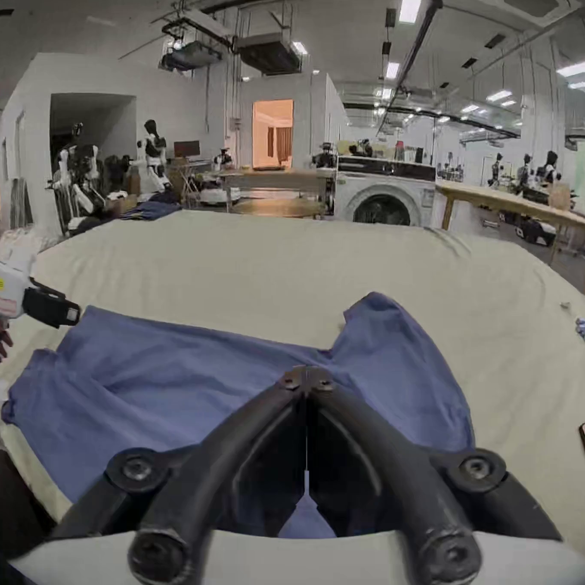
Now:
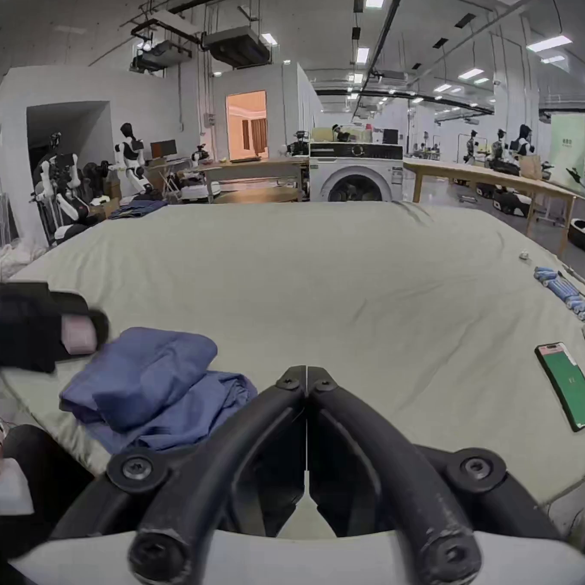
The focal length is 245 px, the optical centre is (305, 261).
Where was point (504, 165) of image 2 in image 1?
[533, 193]
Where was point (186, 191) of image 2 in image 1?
[206, 194]
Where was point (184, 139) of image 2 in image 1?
[208, 141]
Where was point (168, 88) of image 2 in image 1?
[196, 88]
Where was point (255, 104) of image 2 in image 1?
[281, 112]
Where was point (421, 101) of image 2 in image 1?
[447, 120]
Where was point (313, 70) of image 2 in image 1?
[341, 82]
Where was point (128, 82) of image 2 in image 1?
[156, 79]
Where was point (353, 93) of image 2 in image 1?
[380, 108]
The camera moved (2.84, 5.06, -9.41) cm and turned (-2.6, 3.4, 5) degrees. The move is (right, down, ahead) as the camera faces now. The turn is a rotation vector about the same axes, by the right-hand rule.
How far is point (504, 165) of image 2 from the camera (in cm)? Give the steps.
Same point in image 1: (533, 193)
Lens distortion: too large to triangulate
Depth: about 160.3 cm
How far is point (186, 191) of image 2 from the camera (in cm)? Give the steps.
Same point in image 1: (206, 194)
Lens distortion: too large to triangulate
Depth: about 374.4 cm
